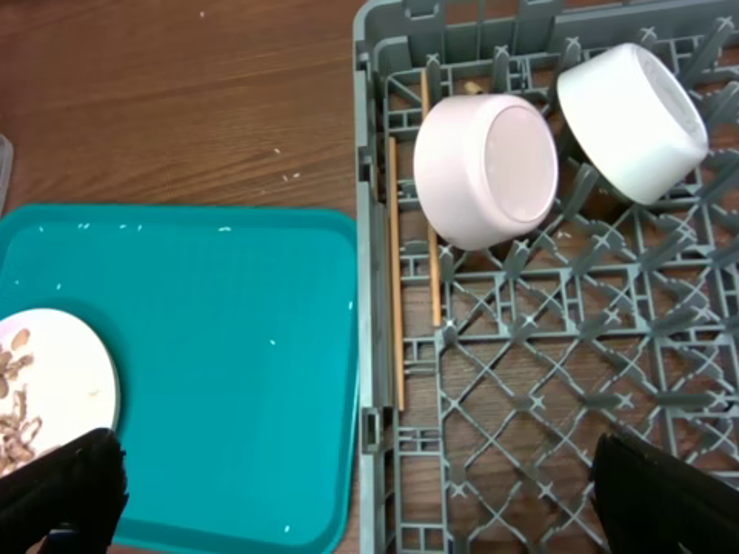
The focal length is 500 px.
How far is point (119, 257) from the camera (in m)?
0.505
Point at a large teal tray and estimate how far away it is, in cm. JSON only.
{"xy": [211, 290], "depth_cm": 47.7}
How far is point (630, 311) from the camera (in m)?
0.386
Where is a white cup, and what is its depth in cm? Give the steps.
Location: (484, 146)
Edges: (485, 96), (485, 246)
Size in pixels = 246 - 96 = 150 px
Real size ~ 10.4 cm
Depth = focal length * real size / size in pixels = 500 * 10.4 / 150 = 34.7 cm
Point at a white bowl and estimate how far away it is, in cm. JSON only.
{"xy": [66, 382], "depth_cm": 47.1}
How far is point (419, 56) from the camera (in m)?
0.460
